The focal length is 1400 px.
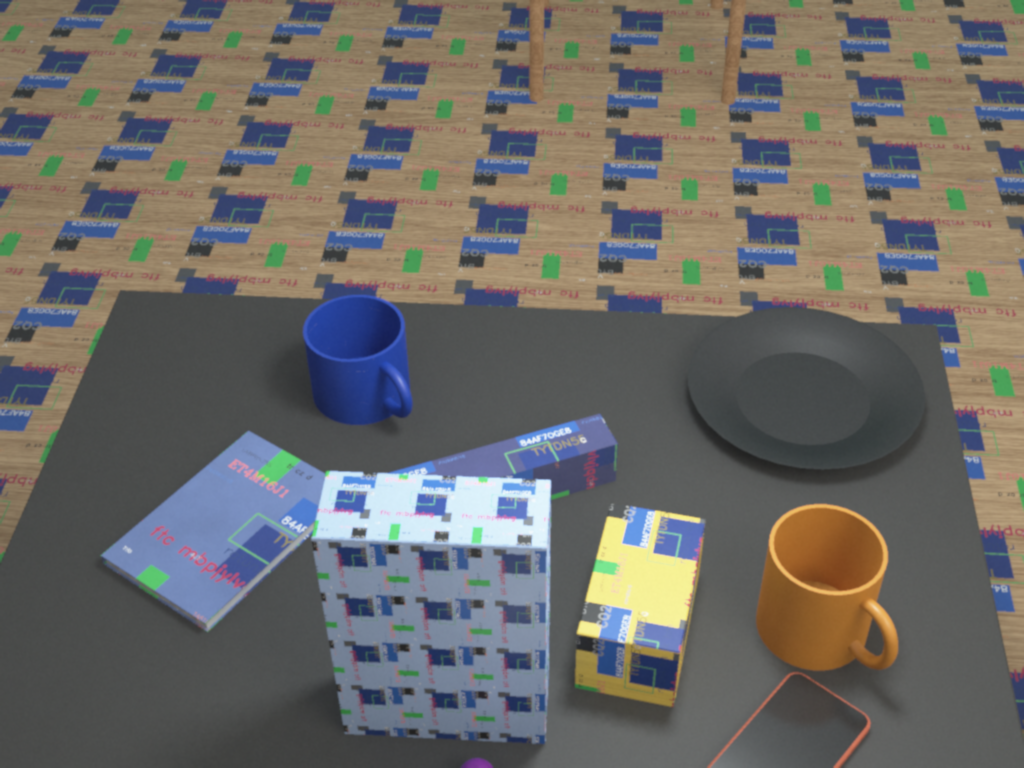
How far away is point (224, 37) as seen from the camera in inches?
117.32

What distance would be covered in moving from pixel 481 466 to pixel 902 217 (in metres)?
1.573

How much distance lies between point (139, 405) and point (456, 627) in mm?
483

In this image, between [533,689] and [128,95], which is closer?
[533,689]

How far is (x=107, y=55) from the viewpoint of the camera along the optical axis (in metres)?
2.932

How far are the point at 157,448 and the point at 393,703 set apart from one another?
37.4 centimetres

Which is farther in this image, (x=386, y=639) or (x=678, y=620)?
(x=678, y=620)

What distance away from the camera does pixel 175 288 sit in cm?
237.6

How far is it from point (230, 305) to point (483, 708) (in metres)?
0.554

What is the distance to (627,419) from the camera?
1.249 meters

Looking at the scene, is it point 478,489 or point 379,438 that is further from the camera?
point 379,438

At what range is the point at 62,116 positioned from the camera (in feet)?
9.073

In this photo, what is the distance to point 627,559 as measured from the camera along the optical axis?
104.5 centimetres

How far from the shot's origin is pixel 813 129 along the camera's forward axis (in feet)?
8.859

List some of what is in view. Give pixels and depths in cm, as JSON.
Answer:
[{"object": "box", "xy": [437, 603], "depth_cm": 90.3}, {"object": "plate", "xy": [806, 388], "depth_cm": 126.9}]

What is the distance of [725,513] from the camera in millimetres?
1167

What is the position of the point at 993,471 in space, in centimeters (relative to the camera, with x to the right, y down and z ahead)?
(70.6, 12.8, 204.9)

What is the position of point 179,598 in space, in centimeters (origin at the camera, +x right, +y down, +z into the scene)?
(-26.1, 16.8, 109.6)
